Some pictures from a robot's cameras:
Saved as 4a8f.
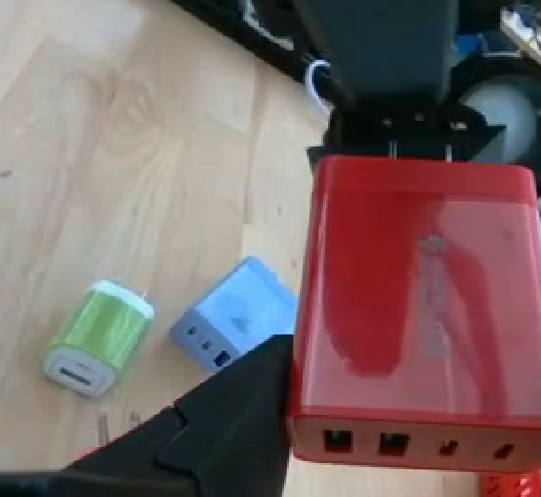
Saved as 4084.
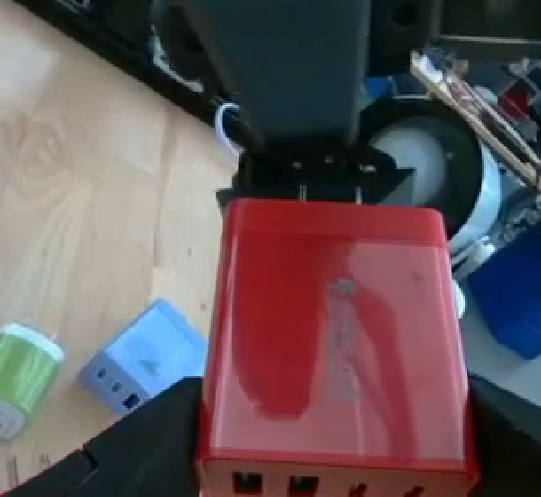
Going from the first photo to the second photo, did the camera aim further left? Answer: no
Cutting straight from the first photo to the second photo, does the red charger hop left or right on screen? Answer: left
